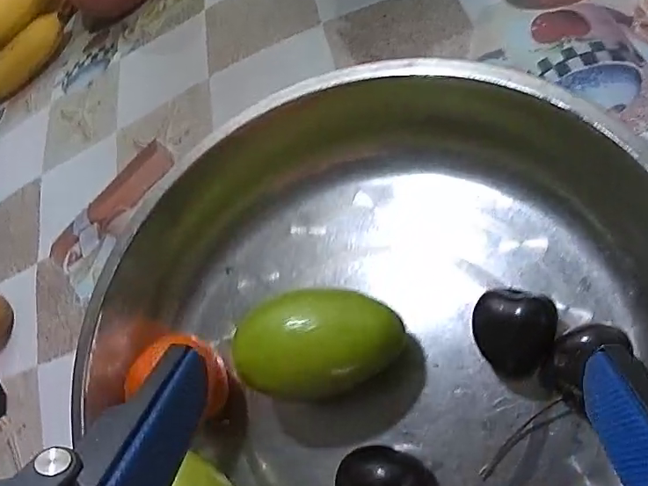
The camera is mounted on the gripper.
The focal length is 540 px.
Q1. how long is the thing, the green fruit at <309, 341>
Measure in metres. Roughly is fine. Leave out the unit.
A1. 0.06

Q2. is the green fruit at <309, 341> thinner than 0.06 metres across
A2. yes

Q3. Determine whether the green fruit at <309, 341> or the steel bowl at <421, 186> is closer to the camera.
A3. green fruit

